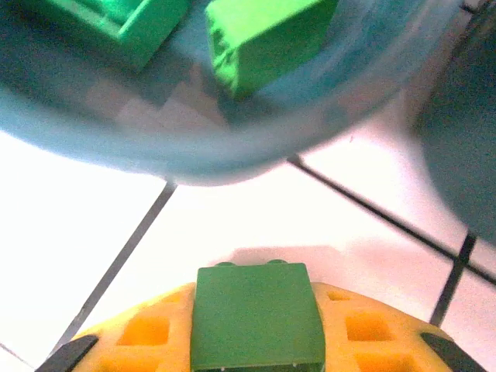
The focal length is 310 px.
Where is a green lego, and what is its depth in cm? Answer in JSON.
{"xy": [256, 325], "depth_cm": 7.2}
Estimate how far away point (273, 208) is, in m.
0.107
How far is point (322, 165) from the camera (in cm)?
11.1
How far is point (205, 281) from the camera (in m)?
0.084
